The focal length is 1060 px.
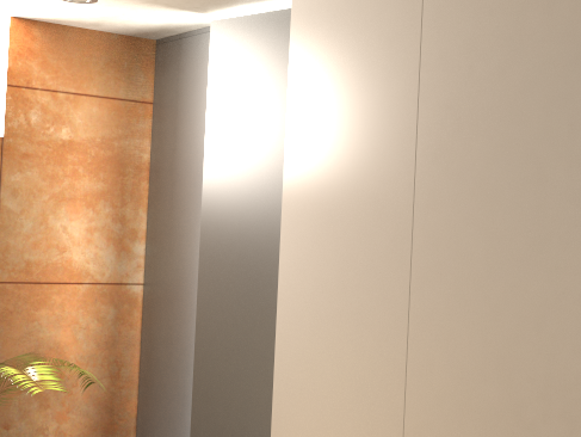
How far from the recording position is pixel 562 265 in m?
3.06

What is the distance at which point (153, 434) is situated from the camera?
552 centimetres

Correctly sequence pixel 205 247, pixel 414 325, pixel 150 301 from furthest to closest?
pixel 150 301, pixel 205 247, pixel 414 325

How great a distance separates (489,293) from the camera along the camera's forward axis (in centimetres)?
329

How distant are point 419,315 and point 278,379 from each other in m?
0.88

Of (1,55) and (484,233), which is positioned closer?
(484,233)

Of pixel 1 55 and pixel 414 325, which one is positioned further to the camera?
pixel 1 55

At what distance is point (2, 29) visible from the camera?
533 cm

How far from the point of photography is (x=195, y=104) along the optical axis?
17.5 ft

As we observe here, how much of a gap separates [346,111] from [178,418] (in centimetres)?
210

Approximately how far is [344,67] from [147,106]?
1.98 meters

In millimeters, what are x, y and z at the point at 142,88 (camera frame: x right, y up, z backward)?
(-789, 692, -5677)

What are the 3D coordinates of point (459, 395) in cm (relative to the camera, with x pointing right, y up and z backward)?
(54, -57, -338)

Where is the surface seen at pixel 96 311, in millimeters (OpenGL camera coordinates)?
(-1010, -481, -5544)

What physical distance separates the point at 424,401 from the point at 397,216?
639 mm

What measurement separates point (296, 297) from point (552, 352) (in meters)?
1.31

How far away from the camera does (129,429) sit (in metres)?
5.66

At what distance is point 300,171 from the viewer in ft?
13.7

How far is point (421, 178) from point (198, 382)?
1828 mm

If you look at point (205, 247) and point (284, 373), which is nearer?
point (284, 373)

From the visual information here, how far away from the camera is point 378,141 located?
12.4 ft

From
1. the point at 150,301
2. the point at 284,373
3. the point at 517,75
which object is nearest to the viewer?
the point at 517,75

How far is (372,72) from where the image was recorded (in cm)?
382
